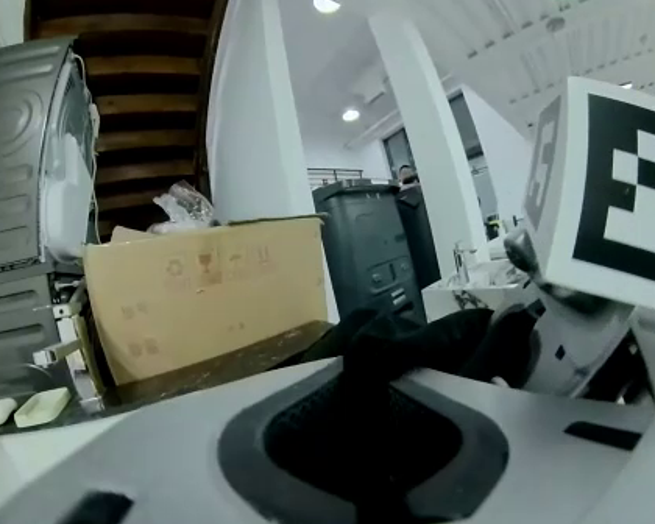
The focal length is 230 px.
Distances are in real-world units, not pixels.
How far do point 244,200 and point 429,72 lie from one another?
4.577ft

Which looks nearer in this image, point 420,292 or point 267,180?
point 267,180

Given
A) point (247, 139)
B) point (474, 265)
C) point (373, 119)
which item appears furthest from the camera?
point (373, 119)

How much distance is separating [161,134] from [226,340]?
75.59 inches

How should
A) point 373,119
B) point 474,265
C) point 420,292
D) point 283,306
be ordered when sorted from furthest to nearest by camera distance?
point 373,119
point 420,292
point 474,265
point 283,306

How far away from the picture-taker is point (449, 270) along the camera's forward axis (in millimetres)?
1233

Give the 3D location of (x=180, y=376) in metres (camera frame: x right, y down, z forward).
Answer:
(-0.285, 0.222, 0.401)

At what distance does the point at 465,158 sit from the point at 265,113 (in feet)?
3.681

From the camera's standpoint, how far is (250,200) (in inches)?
48.56

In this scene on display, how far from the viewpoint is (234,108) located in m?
1.267

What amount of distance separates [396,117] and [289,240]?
604.9 centimetres

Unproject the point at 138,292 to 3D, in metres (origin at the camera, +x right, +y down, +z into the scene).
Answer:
(-0.369, 0.064, 0.400)

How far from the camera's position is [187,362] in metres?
0.450

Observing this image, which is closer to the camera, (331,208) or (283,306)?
(283,306)

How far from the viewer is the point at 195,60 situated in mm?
1249

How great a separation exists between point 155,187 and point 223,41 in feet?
4.533

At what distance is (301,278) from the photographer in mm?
591

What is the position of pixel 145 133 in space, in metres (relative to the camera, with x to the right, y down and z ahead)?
(-1.458, -0.970, 1.473)

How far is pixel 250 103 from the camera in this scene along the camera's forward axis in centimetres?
104.3

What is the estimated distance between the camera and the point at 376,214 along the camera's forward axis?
3.890 ft

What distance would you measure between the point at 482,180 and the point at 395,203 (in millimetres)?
4472

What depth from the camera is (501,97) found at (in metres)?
2.471
